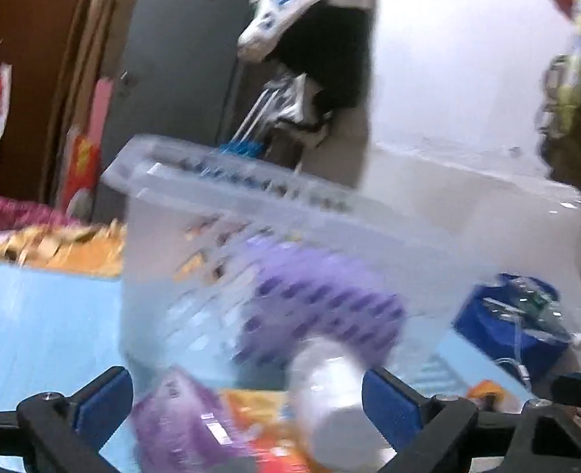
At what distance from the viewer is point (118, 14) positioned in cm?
229.5

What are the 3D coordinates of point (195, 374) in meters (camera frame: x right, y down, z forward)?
(-0.064, 0.094, 0.280)

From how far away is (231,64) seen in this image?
8.711ft

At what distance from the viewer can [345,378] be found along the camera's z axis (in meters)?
0.202

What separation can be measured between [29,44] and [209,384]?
7.533ft

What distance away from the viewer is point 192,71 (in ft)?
8.360

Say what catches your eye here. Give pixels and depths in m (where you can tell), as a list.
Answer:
- clear slotted basket [224,213]
- orange box [276,438]: 0.193 m
- purple pack [184,420]: 0.166 m
- white bottle [333,415]: 0.180 m
- blue table [17,328]: 0.244 m

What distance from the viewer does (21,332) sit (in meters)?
0.242

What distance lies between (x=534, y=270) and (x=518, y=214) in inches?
5.32

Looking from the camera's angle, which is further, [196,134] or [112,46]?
[196,134]

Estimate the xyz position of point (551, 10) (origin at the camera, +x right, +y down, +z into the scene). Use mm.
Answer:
(658, -572, 817)

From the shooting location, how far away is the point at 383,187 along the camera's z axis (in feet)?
4.306

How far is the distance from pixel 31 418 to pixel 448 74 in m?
1.266

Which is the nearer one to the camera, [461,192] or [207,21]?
[461,192]

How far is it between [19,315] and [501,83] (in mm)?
1106

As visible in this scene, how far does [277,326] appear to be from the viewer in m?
0.275

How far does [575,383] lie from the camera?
9.00 inches

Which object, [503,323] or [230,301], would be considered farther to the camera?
[503,323]
